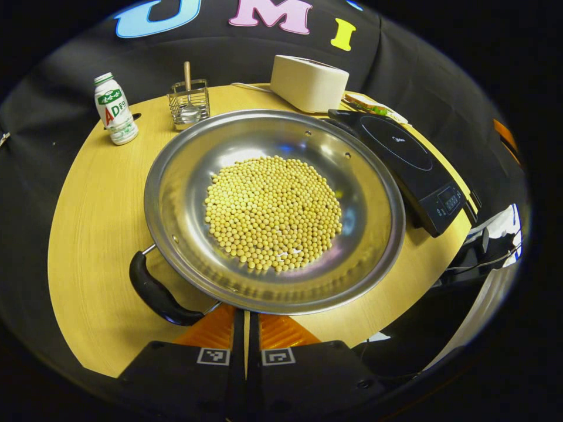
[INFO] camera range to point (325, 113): 42 cm
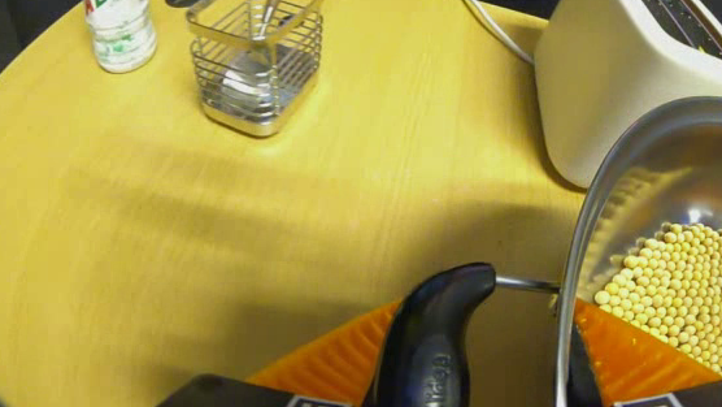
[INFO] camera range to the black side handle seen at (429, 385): 9 cm
